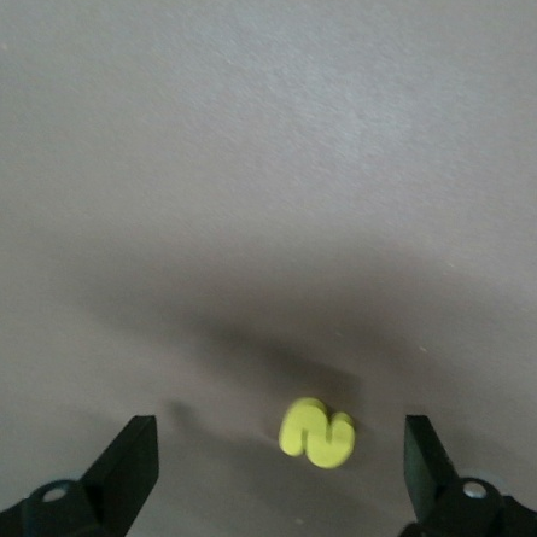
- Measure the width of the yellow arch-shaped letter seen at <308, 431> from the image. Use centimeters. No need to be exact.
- 2 cm.
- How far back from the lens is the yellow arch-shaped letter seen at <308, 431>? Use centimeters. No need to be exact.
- 16 cm.
